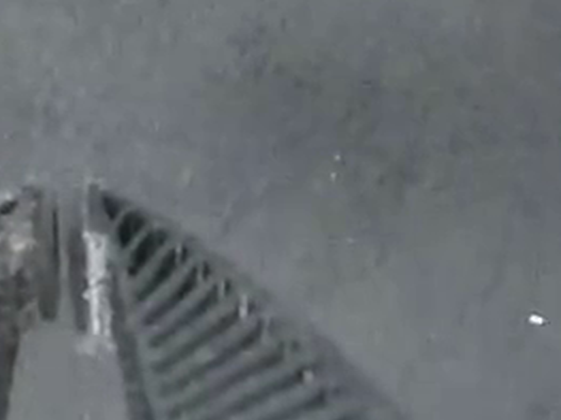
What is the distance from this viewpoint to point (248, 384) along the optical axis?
97 mm

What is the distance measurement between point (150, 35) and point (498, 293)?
87 millimetres

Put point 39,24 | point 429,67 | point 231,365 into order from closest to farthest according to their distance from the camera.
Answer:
point 231,365 < point 39,24 < point 429,67

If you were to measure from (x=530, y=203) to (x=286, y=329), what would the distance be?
0.112 meters

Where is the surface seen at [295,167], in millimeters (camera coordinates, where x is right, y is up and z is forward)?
(3, 8, 190)

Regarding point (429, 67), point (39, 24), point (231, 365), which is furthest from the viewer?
point (429, 67)

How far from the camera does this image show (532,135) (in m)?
0.201

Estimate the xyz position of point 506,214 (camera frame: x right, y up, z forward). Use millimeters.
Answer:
(44, 0, 203)

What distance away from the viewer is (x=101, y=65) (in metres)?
0.176

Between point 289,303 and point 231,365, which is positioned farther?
point 289,303

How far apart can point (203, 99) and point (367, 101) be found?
0.106ft

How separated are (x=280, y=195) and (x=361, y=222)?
0.056ft

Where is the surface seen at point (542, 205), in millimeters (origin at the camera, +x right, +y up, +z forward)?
(51, 2, 204)

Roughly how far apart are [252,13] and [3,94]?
0.049 meters

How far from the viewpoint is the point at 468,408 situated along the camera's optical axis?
210mm

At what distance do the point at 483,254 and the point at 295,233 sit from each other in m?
0.038

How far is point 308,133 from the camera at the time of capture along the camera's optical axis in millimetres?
189

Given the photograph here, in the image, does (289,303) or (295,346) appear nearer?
(295,346)

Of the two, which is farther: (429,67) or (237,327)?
(429,67)

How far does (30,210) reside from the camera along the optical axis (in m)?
0.120

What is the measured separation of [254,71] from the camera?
184mm

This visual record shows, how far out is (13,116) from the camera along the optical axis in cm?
17.4

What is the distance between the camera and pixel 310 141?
190 millimetres
